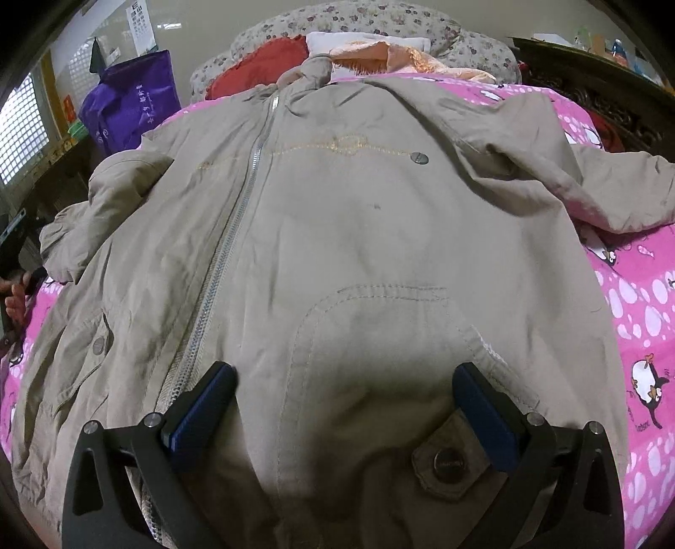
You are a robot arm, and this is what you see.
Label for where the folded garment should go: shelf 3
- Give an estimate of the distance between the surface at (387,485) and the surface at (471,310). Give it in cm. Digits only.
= 8.8
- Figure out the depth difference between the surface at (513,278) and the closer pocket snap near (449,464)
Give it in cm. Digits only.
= 4.5
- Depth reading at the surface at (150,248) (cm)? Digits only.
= 16.5
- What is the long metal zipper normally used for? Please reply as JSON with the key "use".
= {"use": "fastening and unfastening the front of a garment"}
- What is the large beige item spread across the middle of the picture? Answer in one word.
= Jacket
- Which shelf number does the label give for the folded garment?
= The label says the folded garment should go on shelf 3.
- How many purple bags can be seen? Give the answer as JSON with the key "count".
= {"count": 1}
